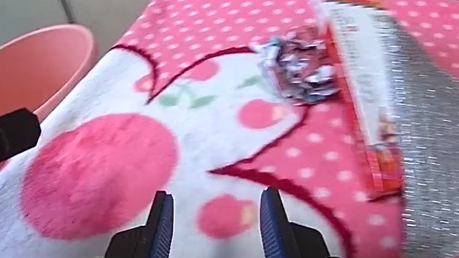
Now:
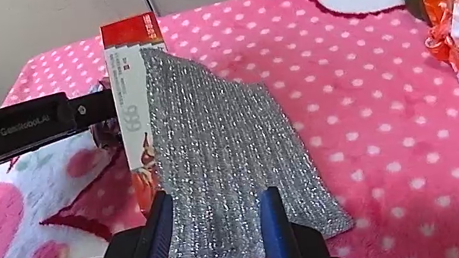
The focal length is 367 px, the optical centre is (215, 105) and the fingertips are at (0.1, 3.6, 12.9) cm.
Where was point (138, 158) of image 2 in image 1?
[374, 132]
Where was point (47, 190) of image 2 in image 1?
[212, 136]
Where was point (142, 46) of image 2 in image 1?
[369, 10]
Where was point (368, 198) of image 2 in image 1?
out of view
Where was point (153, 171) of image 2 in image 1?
[393, 150]
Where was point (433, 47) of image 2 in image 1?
out of view
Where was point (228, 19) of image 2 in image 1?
[403, 12]
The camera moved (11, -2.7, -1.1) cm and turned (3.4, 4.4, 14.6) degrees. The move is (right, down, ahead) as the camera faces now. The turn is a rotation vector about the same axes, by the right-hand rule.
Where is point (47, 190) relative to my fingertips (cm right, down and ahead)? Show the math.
Same point in image 1: (212, 136)
Lens distortion: too large to triangulate
Depth by eye ≈ 24.4 cm
Right of the camera ≈ -12.3 cm
Down from the camera ≈ 6.2 cm
Offset = (right, down, depth) − fingertips = (-12.3, 6.2, 24.4) − (0.1, 3.6, 12.9) = (-12.4, 2.6, 11.5) cm
If I closed now, would that point be between the fingertips? no
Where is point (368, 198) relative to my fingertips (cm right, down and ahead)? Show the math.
Same point in image 1: out of view, so can't triangulate
Depth by eye ≈ 16.2 cm
Right of the camera ≈ 7.4 cm
Down from the camera ≈ 4.5 cm
Offset = (right, down, depth) − fingertips = (7.4, 4.5, 16.2) − (0.1, 3.6, 12.9) = (7.3, 0.9, 3.3) cm
If I closed now, would that point be between the fingertips? no
